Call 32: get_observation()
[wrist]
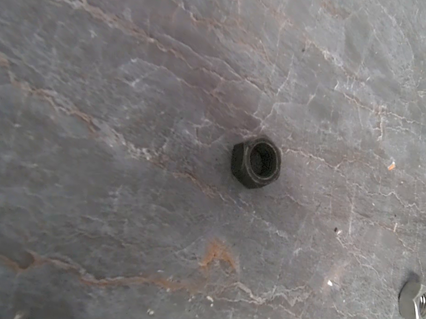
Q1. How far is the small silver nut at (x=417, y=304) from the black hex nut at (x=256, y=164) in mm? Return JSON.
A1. {"answer_mm": 149}

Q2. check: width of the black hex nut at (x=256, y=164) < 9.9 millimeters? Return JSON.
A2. {"answer": false}

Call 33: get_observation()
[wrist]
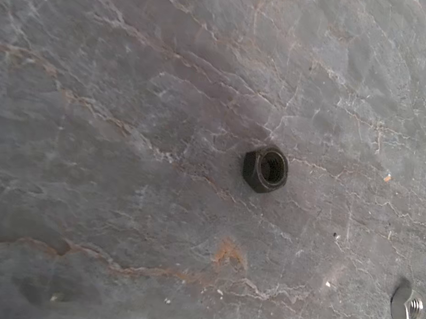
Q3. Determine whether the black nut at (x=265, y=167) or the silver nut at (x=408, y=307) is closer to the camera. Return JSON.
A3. {"answer": "black nut"}

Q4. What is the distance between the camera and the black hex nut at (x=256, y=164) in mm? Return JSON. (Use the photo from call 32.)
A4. {"answer_mm": 145}

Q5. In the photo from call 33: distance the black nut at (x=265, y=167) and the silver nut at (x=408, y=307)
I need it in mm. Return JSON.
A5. {"answer_mm": 151}

